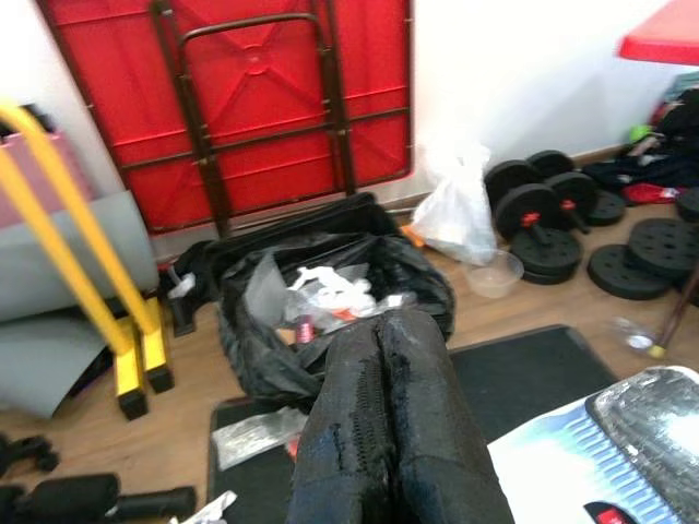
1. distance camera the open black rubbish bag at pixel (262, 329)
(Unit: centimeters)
approximately 91.1 cm
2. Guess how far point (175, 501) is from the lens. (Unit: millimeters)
approximately 871 mm
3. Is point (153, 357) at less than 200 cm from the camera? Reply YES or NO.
YES
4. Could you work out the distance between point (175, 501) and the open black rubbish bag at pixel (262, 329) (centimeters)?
approximately 37.8 cm
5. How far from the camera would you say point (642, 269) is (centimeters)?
approximately 123.4 cm
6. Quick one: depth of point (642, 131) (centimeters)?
approximately 166.3 cm
